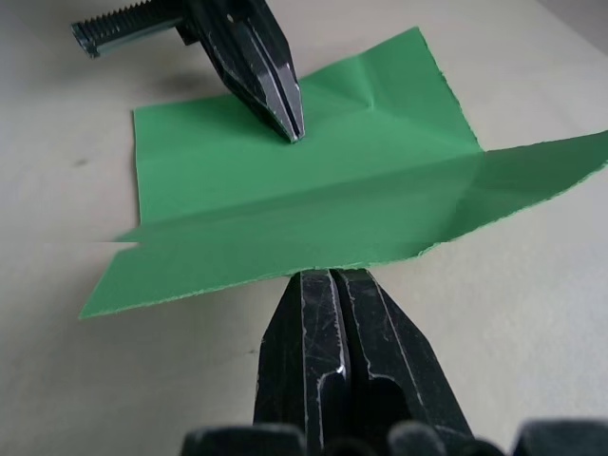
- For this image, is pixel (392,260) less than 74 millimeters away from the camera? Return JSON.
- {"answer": false}
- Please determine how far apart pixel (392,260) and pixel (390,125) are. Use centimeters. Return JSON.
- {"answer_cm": 10.0}
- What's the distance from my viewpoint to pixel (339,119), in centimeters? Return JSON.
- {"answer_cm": 18.1}
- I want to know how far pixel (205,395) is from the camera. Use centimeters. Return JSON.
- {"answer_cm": 10.8}
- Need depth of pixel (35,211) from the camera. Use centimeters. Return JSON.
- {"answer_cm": 14.0}
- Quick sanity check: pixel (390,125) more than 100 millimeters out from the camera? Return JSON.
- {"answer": true}
